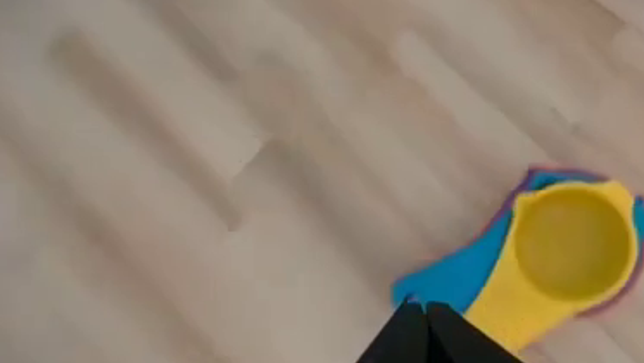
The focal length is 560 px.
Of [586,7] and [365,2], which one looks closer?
[586,7]

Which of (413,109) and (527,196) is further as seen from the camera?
(413,109)

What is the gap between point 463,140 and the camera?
36.4 cm

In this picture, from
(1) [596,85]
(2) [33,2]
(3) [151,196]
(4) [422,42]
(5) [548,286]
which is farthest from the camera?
(2) [33,2]

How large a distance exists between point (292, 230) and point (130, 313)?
0.134 m

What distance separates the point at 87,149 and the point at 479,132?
0.921 feet

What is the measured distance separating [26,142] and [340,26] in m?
0.250

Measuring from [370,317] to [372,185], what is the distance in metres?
0.087

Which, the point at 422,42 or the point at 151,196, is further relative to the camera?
the point at 151,196

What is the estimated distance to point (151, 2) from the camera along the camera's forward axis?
16.86 inches

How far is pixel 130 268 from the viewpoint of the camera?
16.30 inches

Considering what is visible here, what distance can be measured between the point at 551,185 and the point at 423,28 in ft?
0.476

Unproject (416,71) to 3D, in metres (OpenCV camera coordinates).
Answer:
(0.064, -0.072, 0.376)

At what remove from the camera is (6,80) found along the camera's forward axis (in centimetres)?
45.3

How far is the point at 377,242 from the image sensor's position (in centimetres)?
37.2

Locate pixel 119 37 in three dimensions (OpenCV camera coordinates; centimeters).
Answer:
(-14.5, -10.3, 43.2)

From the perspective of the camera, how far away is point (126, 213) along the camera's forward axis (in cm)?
41.9

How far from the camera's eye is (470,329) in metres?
0.091

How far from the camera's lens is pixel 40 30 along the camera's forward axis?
44.9cm

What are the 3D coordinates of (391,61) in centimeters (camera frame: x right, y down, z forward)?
(4.7, -7.9, 38.1)

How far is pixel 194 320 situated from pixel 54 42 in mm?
232

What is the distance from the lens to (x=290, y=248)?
386 mm

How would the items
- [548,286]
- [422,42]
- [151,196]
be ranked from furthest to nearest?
[151,196] → [422,42] → [548,286]
